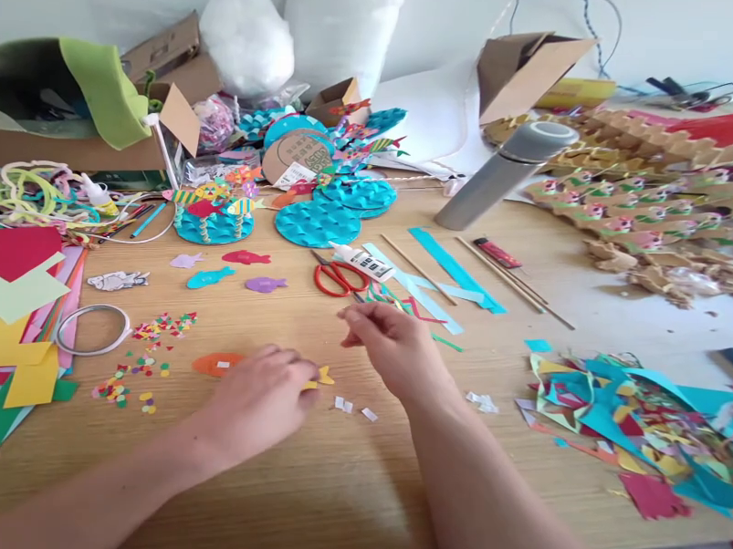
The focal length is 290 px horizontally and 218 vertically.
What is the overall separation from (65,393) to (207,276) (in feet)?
0.820

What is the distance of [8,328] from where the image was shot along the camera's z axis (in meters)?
0.215

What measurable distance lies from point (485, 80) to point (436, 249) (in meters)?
0.700

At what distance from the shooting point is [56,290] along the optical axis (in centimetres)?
26.8

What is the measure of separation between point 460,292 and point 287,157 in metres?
0.444

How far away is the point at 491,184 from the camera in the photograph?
0.553 m

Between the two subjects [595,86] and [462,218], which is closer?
[462,218]

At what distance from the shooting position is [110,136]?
0.258 metres

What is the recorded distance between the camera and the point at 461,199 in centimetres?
57.7

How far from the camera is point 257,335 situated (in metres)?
0.346

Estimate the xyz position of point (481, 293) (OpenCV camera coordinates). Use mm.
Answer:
(148, 36, 520)

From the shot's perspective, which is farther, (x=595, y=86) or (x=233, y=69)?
(x=595, y=86)

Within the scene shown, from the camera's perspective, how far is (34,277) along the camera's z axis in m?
0.263

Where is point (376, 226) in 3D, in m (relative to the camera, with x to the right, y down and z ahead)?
(0.010, -0.118, 0.576)

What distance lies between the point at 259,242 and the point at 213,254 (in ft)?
0.275

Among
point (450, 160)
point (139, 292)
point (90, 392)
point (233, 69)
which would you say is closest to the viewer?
point (90, 392)

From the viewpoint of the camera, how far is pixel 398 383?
0.267m

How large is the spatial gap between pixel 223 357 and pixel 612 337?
506 mm

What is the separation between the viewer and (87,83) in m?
0.216

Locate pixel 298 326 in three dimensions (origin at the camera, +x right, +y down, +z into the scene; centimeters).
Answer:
(-8.8, 9.2, 37.5)

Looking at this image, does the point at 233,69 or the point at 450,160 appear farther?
the point at 450,160

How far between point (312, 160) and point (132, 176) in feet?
1.223

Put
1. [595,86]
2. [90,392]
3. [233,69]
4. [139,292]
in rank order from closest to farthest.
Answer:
[90,392], [139,292], [233,69], [595,86]
